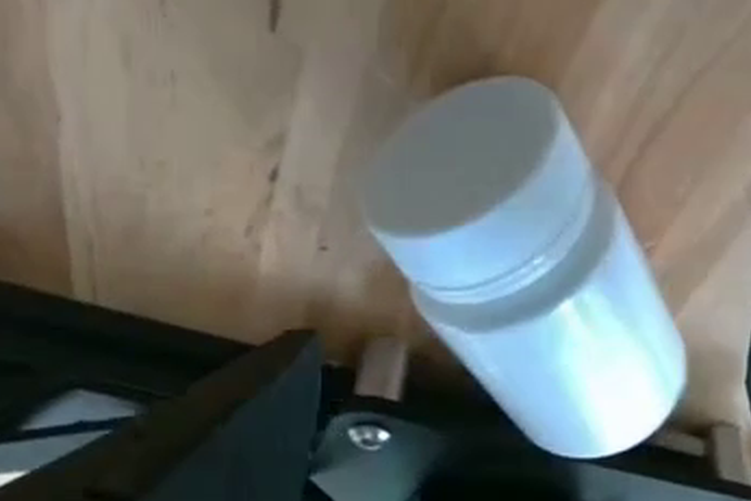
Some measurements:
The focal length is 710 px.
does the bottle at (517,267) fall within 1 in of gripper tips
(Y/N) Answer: Y
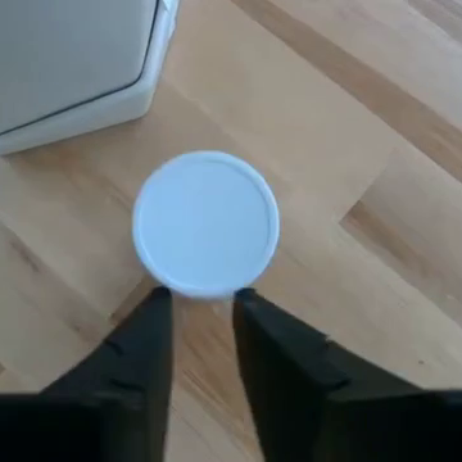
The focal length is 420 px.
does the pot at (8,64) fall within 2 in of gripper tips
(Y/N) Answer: N
